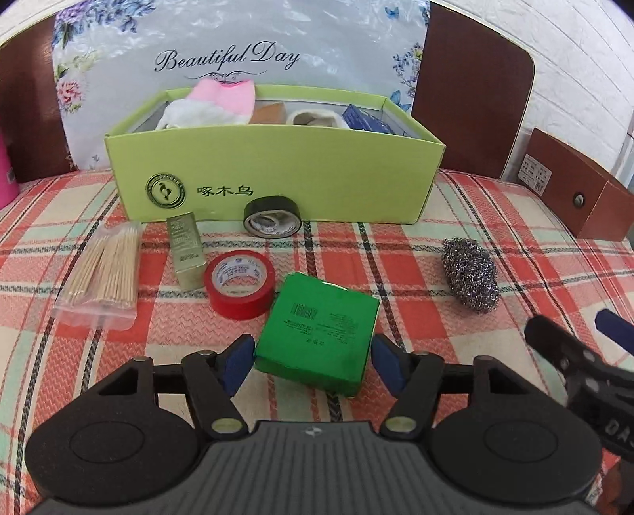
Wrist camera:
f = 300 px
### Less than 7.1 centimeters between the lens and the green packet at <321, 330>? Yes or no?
no

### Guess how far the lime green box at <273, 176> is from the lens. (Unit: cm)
22 centimeters

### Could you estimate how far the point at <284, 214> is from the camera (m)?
0.23 meters

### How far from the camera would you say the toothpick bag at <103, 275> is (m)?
0.18 meters

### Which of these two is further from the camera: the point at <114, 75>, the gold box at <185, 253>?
the point at <114, 75>

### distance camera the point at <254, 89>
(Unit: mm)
288 millimeters

